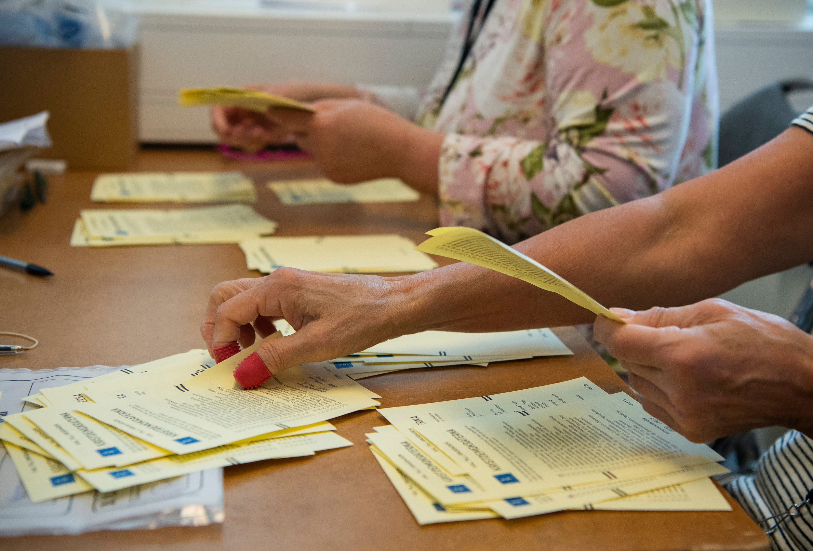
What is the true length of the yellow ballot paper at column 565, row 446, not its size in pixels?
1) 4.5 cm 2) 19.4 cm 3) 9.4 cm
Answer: 2)
